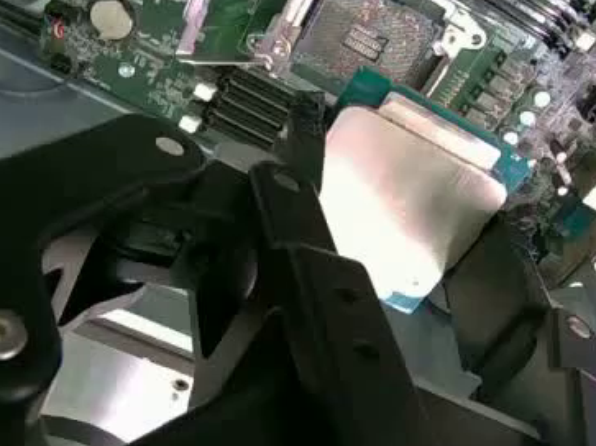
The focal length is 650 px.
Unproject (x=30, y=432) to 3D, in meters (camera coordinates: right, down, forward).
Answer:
(-0.027, 0.021, 0.066)

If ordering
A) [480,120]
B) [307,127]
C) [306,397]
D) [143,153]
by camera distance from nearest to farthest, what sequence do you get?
[306,397] < [143,153] < [307,127] < [480,120]

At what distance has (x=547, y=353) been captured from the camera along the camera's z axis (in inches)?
4.25

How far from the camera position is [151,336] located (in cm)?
24.0

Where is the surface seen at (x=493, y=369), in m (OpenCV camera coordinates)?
(0.038, 0.029, 0.125)

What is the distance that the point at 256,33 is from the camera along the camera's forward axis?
32.6 cm

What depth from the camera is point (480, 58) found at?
0.32 meters

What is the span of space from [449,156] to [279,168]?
0.143 ft

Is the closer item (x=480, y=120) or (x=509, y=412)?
(x=509, y=412)

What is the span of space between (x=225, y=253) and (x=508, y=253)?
0.213 ft

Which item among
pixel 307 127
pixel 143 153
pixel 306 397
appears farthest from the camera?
pixel 307 127

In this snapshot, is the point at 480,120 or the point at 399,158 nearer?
the point at 399,158

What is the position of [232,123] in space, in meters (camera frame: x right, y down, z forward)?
(-0.034, -0.053, 0.352)

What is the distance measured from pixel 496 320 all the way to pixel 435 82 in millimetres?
215

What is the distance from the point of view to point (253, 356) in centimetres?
9.0

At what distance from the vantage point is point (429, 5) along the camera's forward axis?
12.13 inches

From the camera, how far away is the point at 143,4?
324 millimetres

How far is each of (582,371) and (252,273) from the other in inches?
2.11

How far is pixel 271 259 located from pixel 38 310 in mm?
33

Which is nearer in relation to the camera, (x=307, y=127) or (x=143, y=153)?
(x=143, y=153)

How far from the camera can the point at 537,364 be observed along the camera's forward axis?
0.11m

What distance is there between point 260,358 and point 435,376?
9.25 inches

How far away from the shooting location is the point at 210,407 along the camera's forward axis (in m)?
0.07
